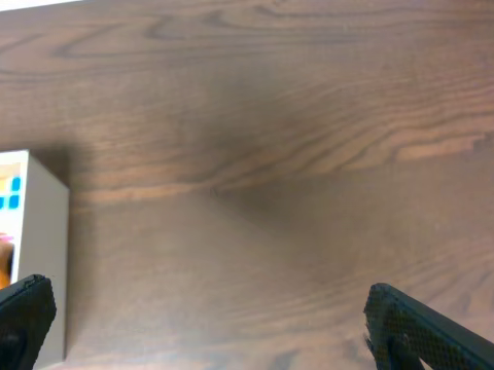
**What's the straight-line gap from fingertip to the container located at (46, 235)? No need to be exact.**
Around 277 millimeters to the container located at (46, 235).

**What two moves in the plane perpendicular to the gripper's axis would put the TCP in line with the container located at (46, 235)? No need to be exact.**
Move 157 millimeters to the left and 109 millimeters down.

